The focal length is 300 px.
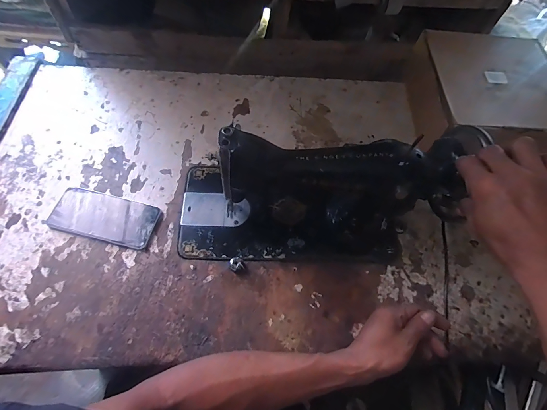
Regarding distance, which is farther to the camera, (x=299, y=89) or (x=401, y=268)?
(x=299, y=89)

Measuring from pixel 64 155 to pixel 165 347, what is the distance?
1.287ft

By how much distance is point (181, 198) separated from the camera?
1.715ft

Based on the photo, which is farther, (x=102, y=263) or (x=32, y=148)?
(x=32, y=148)

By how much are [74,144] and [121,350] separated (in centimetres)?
38.4

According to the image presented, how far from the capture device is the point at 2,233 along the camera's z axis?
0.467 meters

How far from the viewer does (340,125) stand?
0.626m

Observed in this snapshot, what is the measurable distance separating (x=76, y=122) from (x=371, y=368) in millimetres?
652

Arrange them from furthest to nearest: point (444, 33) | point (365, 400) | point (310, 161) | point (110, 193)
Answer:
point (365, 400) → point (444, 33) → point (110, 193) → point (310, 161)

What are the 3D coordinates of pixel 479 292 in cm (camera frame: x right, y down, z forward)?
(34.2, 14.6, 49.4)

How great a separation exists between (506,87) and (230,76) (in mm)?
557

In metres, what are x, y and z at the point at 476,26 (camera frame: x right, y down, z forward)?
(0.477, -0.421, 0.701)

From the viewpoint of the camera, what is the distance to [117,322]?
16.90 inches

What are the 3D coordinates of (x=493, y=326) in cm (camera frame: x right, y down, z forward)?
(34.8, 19.3, 47.1)

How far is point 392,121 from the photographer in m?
0.631

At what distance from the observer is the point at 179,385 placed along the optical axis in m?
0.333

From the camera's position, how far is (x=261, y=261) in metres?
0.491

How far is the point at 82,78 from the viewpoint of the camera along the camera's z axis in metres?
0.638

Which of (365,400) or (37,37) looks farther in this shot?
(37,37)

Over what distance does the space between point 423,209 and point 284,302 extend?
1.016ft

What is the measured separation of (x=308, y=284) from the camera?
480 millimetres

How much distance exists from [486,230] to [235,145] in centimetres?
27.7

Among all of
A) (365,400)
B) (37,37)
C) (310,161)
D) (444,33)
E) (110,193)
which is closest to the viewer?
(310,161)
